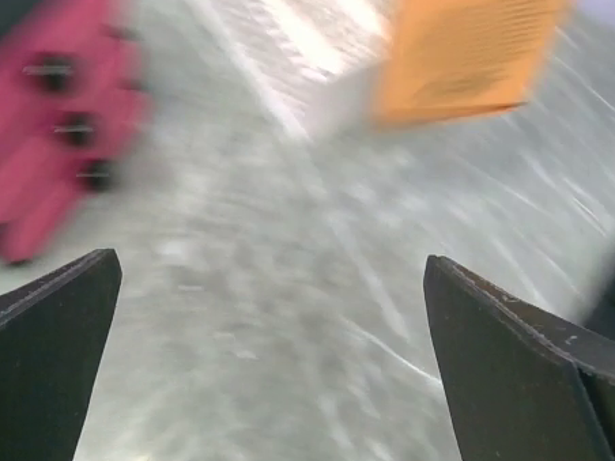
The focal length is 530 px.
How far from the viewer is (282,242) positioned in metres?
0.465

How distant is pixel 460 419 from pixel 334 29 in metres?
0.540

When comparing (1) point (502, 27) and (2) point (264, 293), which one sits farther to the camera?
(2) point (264, 293)

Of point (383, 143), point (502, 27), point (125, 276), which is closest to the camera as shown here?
point (502, 27)

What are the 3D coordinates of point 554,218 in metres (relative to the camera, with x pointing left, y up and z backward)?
(-0.234, 0.012, -0.511)

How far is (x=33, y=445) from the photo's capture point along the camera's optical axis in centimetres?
10.3

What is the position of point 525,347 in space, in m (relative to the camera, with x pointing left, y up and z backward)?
(-0.035, -0.019, -0.086)

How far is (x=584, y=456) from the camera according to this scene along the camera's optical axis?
7.0cm

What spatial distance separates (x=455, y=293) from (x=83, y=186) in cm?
38.5

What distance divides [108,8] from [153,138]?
0.152 metres

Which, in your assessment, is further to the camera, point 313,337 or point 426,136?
point 426,136

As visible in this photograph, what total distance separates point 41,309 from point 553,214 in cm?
50.0

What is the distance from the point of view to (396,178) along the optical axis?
0.510 m

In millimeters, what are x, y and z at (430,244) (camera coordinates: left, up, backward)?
(-110, -12, -481)

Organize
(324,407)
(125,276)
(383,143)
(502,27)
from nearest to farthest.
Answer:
(502,27)
(324,407)
(125,276)
(383,143)

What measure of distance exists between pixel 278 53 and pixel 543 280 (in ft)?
1.135

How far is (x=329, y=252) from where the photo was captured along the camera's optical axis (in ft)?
1.528

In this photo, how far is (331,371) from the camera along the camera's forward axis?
418 millimetres

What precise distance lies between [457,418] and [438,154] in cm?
43.5

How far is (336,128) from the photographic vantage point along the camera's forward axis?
1.727ft

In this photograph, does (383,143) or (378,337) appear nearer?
(378,337)

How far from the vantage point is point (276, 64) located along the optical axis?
1.820ft

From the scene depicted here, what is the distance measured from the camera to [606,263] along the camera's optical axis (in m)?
0.493
